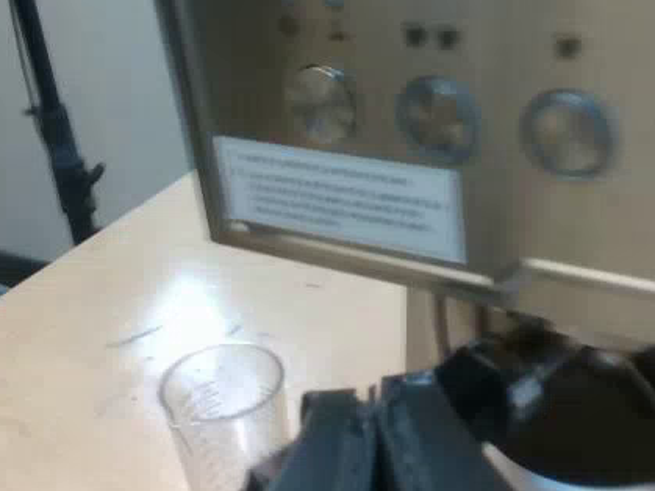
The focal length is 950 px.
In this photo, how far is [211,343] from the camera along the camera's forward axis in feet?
2.037

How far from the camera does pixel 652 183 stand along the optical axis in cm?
19.6

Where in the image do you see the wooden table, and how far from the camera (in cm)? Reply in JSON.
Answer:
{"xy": [28, 422], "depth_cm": 57.2}

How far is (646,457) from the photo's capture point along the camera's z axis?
0.294 metres

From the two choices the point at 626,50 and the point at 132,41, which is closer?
the point at 626,50

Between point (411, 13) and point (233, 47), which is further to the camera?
point (233, 47)

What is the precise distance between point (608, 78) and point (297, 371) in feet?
1.363

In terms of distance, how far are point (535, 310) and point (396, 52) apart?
7.0 cm

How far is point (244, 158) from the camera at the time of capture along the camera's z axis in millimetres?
257

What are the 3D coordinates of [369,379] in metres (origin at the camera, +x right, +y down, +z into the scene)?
(0.025, 0.080, 0.570)

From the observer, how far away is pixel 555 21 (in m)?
0.191

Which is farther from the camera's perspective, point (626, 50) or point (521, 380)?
point (521, 380)

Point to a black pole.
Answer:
(36, 78)

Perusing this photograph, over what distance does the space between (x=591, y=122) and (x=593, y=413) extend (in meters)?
0.139

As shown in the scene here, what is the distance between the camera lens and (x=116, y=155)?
154.4 centimetres

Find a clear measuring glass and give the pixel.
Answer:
[222,415]

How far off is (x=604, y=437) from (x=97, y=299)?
45.7cm

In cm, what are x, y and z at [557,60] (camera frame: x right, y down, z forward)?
(4.7, -3.8, 19.5)

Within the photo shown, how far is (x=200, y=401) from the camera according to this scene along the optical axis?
422 mm

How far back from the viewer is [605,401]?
0.309 m
